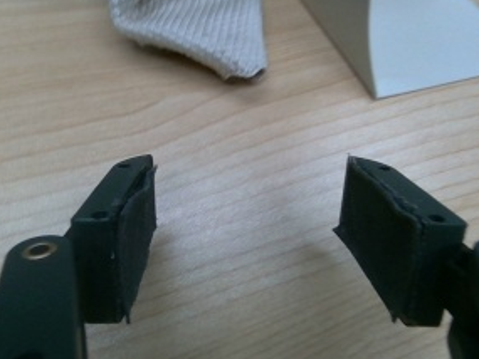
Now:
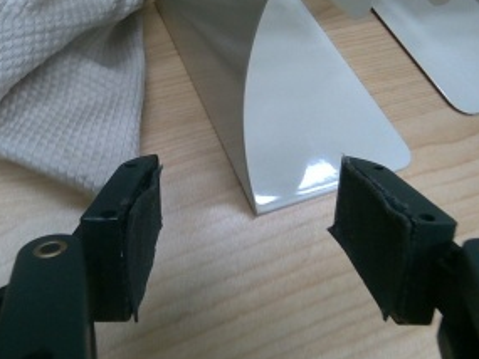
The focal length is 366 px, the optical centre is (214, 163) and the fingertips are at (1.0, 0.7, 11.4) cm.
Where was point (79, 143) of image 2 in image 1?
[214, 27]
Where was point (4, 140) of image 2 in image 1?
[150, 23]
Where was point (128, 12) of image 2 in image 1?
out of view
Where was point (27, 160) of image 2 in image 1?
[171, 38]
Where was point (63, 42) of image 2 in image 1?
out of view
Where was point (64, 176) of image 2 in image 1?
[204, 52]
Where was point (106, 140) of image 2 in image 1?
[237, 25]
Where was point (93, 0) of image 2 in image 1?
out of view
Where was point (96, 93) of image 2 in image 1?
out of view
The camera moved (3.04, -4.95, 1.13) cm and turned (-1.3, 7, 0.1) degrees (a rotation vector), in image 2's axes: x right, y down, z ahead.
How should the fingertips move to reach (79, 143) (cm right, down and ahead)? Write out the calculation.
Match in image 1: (214, 27)
Lens distortion: small
With the camera's turn undone = (214, 27) rotated by (1.3, -7, -0.1) degrees = (169, 16)
Shift in y = 16 - 143 = -127 px
Pixels from centre = 16 - 163 = -147 px
Depth = (focal length · move down - pixels from centre · move ahead) / shift = (366 · (-4.95) - (-147) · 1.13) / (-127) = (-1811.7 - (-166.11)) / (-127) = -1645.59 / (-127) = 13.0 cm
Right of the camera = (x - centre x) · depth / focal length = (79 - 214) · 13.0 / 366 = -4.8 cm
Down from the camera = (y - centre y) · depth / focal length = (143 - 163) · 13.0 / 366 = -0.7 cm
Offset = (right, down, depth) - fingertips = (-4.8, -0.7, 13.0) - (1.0, 0.7, 11.4) = (-5.8, -1.4, 1.6) cm
Would the fingertips close on that exact spot? no
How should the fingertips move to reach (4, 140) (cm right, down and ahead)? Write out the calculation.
Match in image 1: (150, 23)
Lens distortion: small
With the camera's turn undone = (150, 23) rotated by (1.3, -7, -0.1) degrees = (102, 9)
Shift in y = 9 - 140 = -131 px
Pixels from centre = 9 - 163 = -154 px
Depth = (focal length · move down - pixels from centre · move ahead) / shift = (366 · (-4.95) - (-154) · 1.13) / (-131) = (-1811.7 - (-174.02)) / (-131) = -1637.68 / (-131) = 12.5 cm
Right of the camera = (x - centre x) · depth / focal length = (4 - 214) · 12.5 / 366 = -7.2 cm
Down from the camera = (y - centre y) · depth / focal length = (140 - 163) · 12.5 / 366 = -0.8 cm
Offset = (right, down, depth) - fingertips = (-7.2, -0.8, 12.5) - (1.0, 0.7, 11.4) = (-8.2, -1.5, 1.1) cm
Would the fingertips close on that exact spot? no
